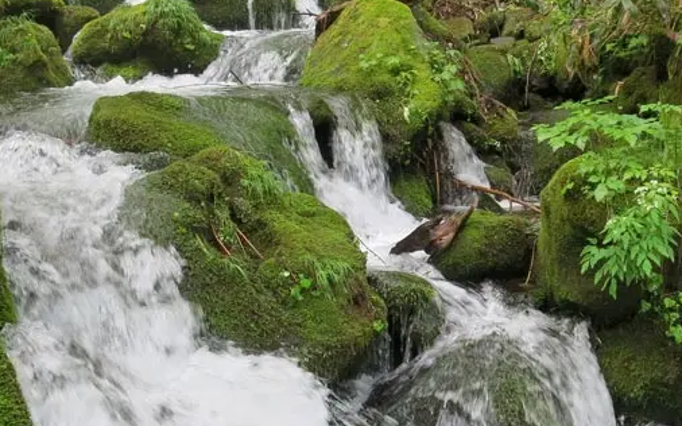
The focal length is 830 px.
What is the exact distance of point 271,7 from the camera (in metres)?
12.8

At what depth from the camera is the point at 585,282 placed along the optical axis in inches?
238

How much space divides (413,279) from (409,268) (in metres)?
0.69

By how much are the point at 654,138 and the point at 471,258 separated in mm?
1810

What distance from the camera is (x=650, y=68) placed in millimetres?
8659

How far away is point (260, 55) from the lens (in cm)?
1100

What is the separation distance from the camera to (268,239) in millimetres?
6185

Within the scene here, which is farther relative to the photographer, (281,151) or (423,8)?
(423,8)

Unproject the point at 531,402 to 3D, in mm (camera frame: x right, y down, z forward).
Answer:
(1281, 1270, 5468)

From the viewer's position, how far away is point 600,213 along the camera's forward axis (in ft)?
19.1

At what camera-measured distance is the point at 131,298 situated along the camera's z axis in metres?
5.48

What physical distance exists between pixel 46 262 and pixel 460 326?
2954 millimetres

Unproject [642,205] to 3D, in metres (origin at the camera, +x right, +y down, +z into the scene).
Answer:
(2.04, -0.05, 5.47)

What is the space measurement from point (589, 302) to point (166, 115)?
13.3 ft

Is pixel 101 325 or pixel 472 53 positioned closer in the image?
pixel 101 325

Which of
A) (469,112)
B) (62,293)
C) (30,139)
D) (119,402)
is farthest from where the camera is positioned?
(469,112)

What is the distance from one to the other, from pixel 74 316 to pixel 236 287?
3.41 feet

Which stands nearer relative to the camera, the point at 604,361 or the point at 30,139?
the point at 604,361

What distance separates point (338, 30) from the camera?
10.3 meters

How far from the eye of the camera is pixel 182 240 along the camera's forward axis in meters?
5.76

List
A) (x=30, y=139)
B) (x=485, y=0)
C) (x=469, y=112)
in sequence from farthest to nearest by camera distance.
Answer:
(x=485, y=0)
(x=469, y=112)
(x=30, y=139)

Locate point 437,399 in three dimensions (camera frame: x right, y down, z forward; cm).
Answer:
(65, 126, 555)

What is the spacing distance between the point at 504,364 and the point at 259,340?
5.57 ft
